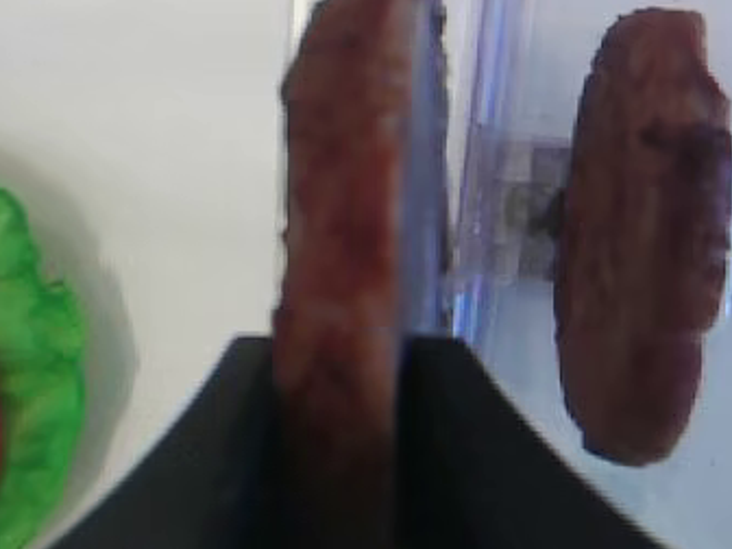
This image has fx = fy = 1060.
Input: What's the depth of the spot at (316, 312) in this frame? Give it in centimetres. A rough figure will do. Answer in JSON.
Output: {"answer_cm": 10}
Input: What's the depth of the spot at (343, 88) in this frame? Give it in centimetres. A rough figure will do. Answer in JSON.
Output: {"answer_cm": 10}
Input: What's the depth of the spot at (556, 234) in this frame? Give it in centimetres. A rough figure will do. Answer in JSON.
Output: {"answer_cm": 27}
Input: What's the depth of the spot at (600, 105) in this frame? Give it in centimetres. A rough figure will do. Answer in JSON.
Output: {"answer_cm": 21}
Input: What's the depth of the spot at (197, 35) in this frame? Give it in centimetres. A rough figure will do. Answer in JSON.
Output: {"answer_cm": 26}
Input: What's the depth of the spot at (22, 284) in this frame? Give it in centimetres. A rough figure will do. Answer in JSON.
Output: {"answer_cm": 25}
